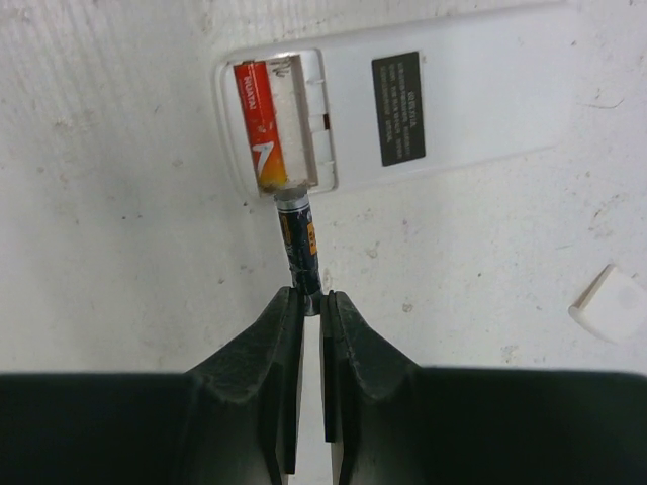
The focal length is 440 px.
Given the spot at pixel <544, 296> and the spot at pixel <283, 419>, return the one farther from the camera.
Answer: The spot at pixel <544, 296>
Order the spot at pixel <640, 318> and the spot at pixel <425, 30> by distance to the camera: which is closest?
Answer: The spot at pixel <425, 30>
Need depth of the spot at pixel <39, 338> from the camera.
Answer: About 174 mm
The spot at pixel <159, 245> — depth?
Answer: About 170 mm
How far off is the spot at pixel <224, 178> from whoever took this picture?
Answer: About 166 mm
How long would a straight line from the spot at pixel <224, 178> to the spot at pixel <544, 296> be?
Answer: About 175 mm
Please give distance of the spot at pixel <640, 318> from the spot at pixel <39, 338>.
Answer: About 304 mm
